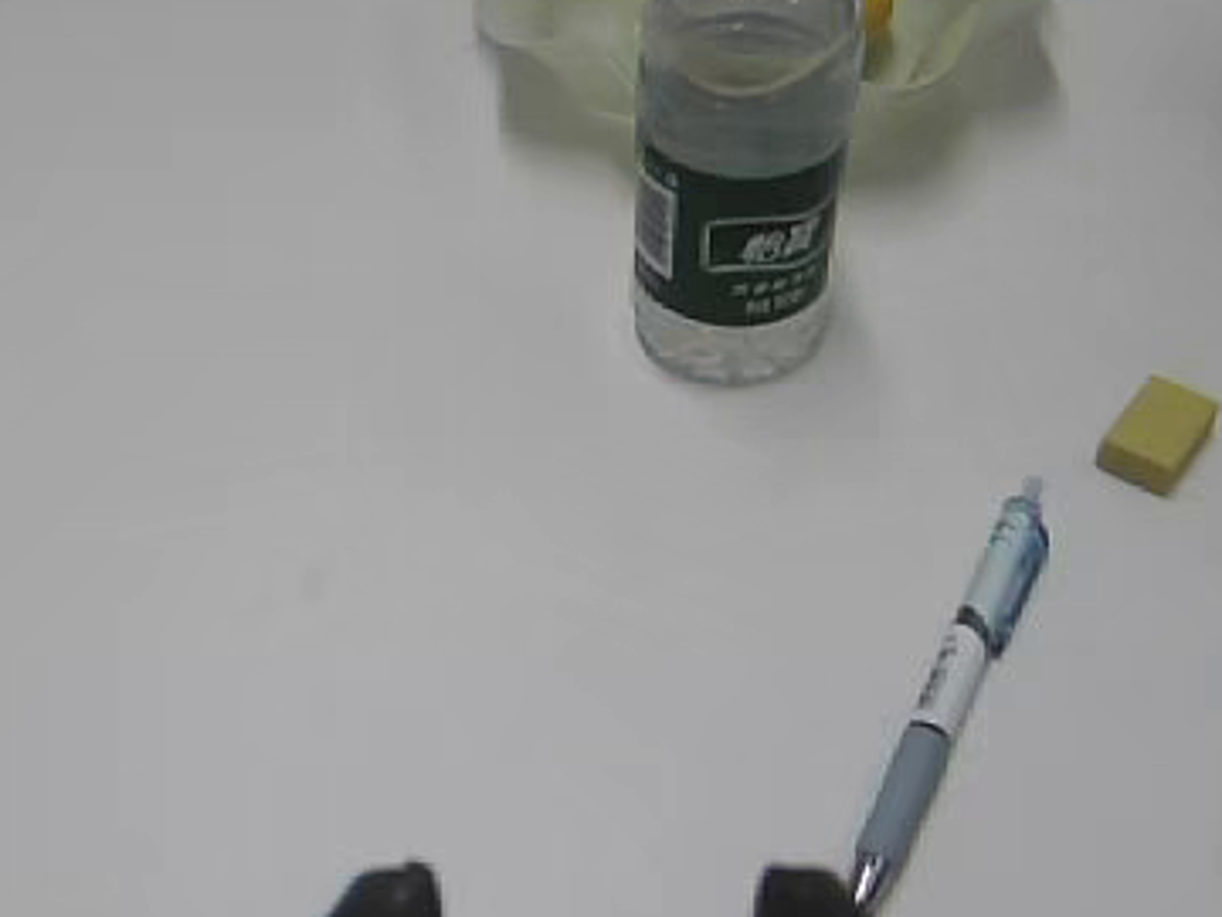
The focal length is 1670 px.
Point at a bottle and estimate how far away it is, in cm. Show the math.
Pixel: (751, 22)
Opposite edges: (639, 81), (856, 86)
Apparent size = √((856 - 639)² + (86 - 81)²) = 217 px
True size ≈ 5.7 cm
Distance from the camera = focal length × true size / apparent size = 1670 × 5.7 / 217 = 43.9 cm
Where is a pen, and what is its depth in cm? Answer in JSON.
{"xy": [1016, 551], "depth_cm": 44.5}
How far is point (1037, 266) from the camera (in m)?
0.53
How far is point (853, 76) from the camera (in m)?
0.44
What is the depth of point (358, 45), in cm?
62.7
